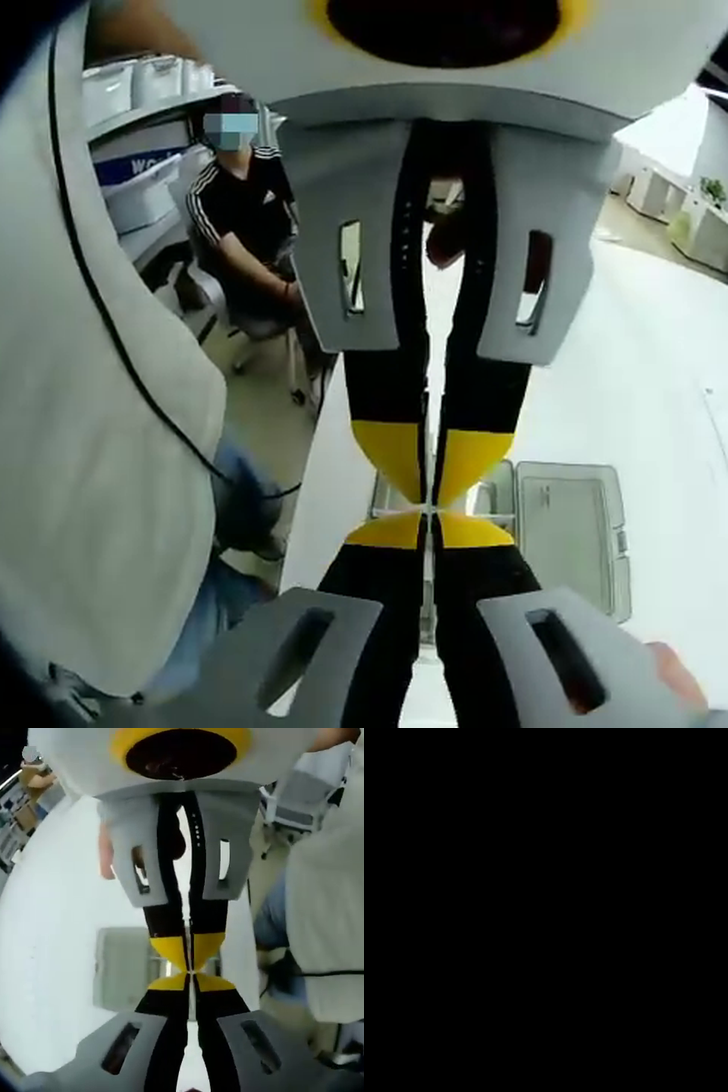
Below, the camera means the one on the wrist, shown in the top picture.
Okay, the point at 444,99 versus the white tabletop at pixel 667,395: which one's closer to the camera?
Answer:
the point at 444,99
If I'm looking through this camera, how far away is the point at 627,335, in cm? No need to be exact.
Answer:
39 centimeters
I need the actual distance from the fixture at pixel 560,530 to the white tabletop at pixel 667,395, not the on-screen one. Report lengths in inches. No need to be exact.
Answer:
12 inches
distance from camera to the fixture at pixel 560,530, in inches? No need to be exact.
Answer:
9 inches
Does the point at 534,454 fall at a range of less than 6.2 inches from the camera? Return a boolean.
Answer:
false
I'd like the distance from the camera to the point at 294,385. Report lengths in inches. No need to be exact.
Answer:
51 inches
